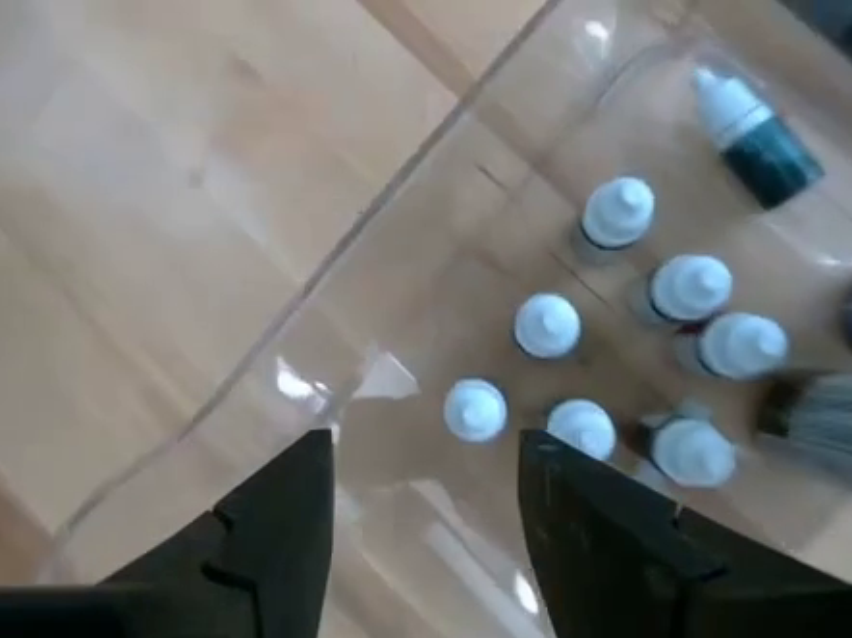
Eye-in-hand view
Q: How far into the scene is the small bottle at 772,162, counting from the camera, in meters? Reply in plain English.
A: The range from the camera to the small bottle at 772,162 is 0.186 m.
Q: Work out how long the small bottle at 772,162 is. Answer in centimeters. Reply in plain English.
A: End to end, the small bottle at 772,162 spans about 5.2 cm.
